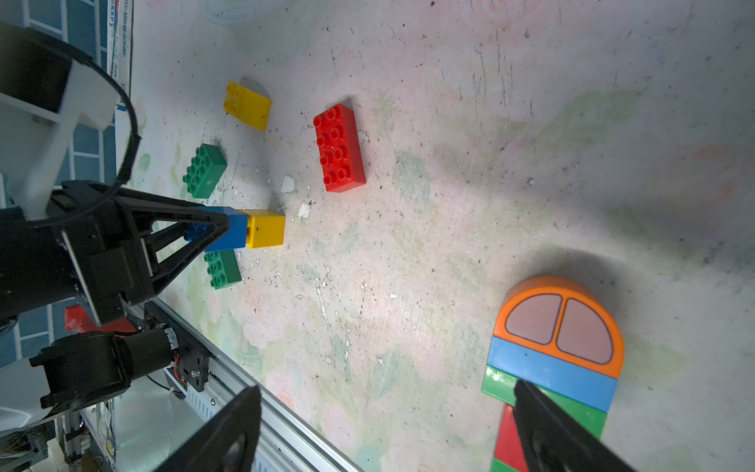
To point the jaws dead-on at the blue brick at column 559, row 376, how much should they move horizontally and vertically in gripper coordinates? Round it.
right: 10 centimeters / down: 4 centimeters

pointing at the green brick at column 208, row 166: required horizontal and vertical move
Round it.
left: 22 centimeters / up: 2 centimeters

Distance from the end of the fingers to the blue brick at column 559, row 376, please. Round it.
12 centimeters

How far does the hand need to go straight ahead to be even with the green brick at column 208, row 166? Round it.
28 centimeters

